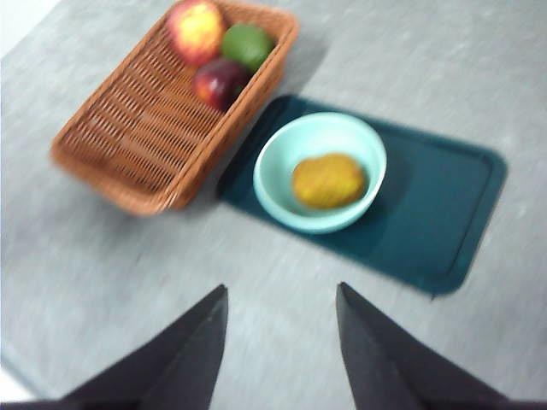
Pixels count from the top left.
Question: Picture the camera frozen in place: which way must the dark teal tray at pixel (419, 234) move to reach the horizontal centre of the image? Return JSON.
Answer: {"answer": "left"}

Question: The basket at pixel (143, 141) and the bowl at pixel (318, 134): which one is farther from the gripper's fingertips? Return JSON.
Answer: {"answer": "basket"}

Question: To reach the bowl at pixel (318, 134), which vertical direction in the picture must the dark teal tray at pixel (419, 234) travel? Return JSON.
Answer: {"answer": "up"}

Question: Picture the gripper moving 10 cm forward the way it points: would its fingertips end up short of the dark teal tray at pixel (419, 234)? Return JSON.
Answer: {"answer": true}

